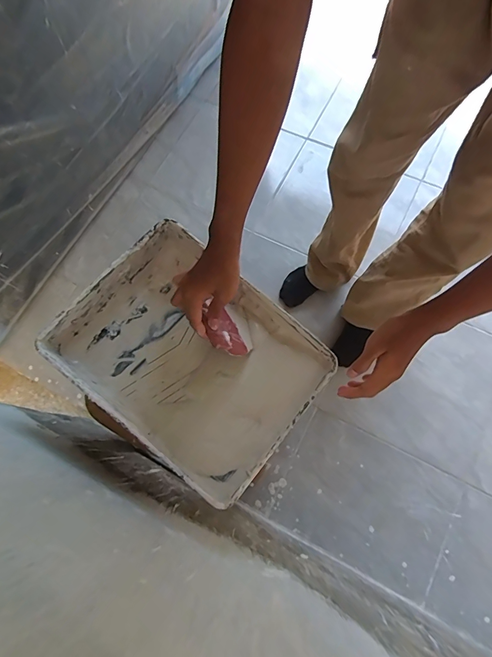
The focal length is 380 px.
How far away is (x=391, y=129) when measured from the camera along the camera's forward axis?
1.978 ft

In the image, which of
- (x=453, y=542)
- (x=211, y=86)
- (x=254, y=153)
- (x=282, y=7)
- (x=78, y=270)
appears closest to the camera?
(x=282, y=7)

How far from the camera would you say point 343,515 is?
0.921m

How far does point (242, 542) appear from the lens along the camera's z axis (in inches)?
24.11

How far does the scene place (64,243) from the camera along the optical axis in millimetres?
1099

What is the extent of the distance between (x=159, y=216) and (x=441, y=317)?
0.925 meters

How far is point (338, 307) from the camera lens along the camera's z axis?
109.6cm

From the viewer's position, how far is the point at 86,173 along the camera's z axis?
101.0cm

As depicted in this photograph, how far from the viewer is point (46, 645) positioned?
204mm

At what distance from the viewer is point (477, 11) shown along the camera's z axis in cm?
45.1

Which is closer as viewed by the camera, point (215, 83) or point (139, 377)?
point (139, 377)

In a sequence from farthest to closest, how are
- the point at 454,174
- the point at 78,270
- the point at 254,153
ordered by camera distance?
the point at 78,270
the point at 454,174
the point at 254,153

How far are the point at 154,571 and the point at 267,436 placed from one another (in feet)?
0.775

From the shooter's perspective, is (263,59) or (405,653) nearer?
(263,59)

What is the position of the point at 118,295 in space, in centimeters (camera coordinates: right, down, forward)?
(-20.8, -5.4, 61.6)

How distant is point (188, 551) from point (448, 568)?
742 millimetres

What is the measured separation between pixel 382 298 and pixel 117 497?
2.343ft

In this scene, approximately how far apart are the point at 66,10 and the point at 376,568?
132.0 centimetres

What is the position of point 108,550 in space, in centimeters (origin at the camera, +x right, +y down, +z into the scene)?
(-12.4, 20.1, 34.2)

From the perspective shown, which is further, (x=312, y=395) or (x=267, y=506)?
(x=267, y=506)

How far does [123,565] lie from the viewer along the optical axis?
332 millimetres

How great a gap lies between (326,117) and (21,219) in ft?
3.284

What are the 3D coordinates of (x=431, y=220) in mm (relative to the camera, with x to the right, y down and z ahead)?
(351, -204, 714)
